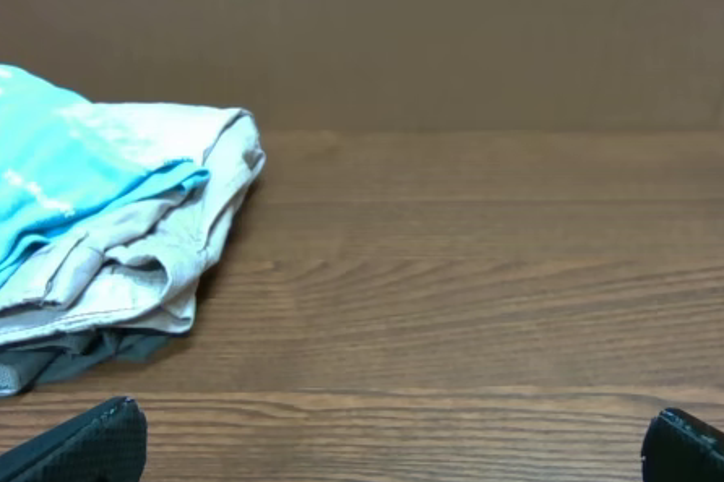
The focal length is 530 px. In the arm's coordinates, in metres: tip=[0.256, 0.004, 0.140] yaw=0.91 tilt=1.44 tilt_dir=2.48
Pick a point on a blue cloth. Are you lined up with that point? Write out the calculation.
Blue cloth: at (5, 161)
Spot straight below the gripper: below the image
Gap right in the image ≈ -0.249 m
Gap up in the image ≈ 0.239 m
Image right, in the arm's axes = (cos(yaw), sin(yaw)) = (cos(0.91), sin(0.91)) = (0.614, 0.790)
Image up, in the arm's axes = (-sin(yaw), cos(yaw)) = (-0.790, 0.614)
Move = gap right × image right + gap up × image up = -0.249 × (0.614, 0.790) + 0.239 × (-0.790, 0.614) = (-0.342, -0.050) m
Goal = tip + move = (0.256, 0.004) + (-0.342, -0.050) = (-0.086, -0.046) m
Distance to move = √((-0.342)² + (-0.050)²) = 0.346 m
Lined up (within 0.02 m)? 0.346 ≥ 0.02, so no
